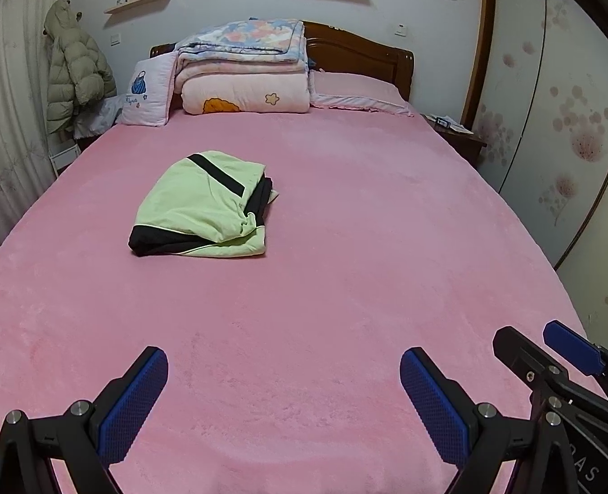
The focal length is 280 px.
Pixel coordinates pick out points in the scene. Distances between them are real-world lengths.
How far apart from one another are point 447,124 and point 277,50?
1.18 m

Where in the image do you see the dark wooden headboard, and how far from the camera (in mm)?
[359, 52], 1448 mm

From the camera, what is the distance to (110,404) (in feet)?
0.20

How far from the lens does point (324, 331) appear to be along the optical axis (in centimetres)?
39.4

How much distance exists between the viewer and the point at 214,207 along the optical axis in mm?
526

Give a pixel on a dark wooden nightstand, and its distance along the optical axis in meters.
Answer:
(458,135), 1.503 meters

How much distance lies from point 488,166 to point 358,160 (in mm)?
1421

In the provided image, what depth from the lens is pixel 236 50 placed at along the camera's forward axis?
3.287 feet

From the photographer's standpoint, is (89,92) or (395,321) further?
(89,92)

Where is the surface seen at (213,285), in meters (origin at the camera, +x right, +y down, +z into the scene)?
(-0.149, 0.063, 0.440)

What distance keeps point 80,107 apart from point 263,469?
200.2 cm

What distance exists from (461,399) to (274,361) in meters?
0.31

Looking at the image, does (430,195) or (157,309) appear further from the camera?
(430,195)

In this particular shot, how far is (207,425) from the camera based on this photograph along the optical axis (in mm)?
268

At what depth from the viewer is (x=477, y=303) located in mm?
458

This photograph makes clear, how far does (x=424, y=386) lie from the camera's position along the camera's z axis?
0.278ft

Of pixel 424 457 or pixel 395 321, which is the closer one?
pixel 424 457

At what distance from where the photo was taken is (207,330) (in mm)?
374

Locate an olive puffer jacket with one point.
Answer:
(72, 73)

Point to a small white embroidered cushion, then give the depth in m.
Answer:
(148, 94), 1.011 m

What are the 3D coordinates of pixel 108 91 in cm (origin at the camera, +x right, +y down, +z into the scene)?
(-131.0, -113.2, 133.6)

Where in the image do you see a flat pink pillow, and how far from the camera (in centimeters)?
[356, 92], 138.3 centimeters
